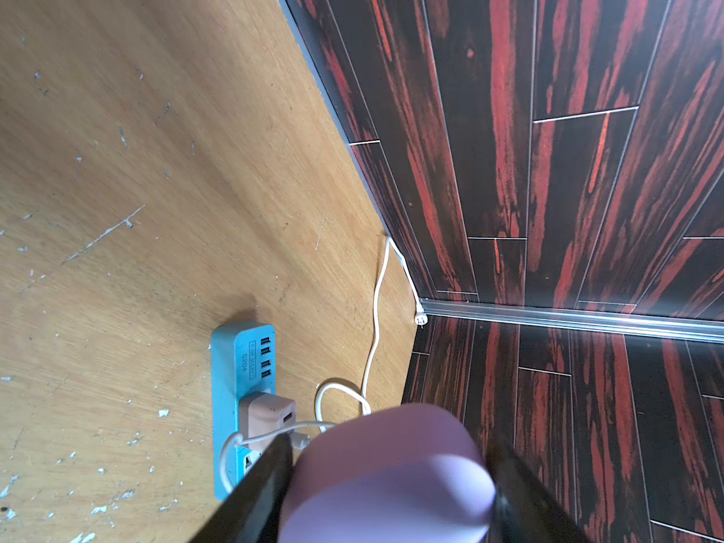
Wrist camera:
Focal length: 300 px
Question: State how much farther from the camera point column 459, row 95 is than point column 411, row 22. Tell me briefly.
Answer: Around 50 mm, I think.

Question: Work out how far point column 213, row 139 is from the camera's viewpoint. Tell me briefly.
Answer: The depth is 292 mm.

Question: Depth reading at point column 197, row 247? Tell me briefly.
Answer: About 281 mm from the camera.

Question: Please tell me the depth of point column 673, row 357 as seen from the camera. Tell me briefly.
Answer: Estimated at 637 mm.

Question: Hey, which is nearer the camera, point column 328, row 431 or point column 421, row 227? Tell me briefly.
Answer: The closer one is point column 328, row 431.

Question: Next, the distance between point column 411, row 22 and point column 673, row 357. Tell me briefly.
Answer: Around 840 mm.

